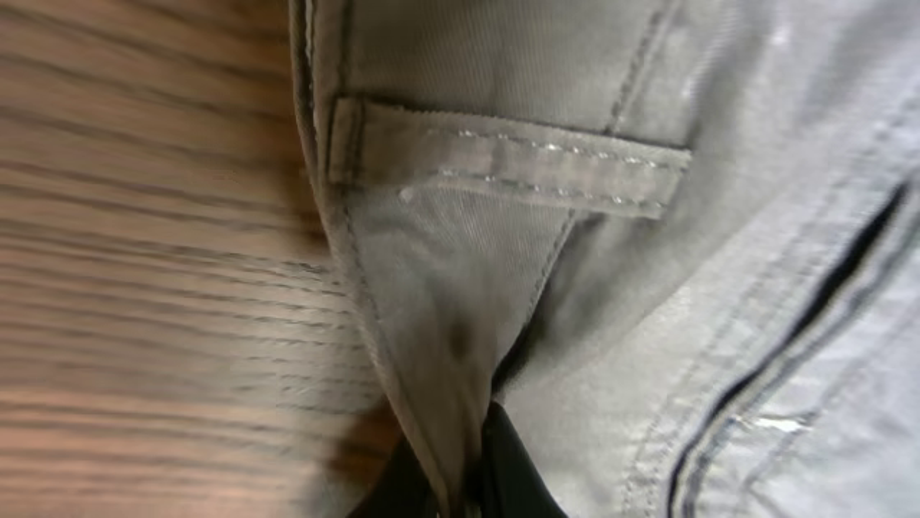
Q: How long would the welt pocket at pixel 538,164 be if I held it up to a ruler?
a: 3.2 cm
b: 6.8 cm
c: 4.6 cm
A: b: 6.8 cm
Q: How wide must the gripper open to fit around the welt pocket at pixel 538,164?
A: 1.4 cm
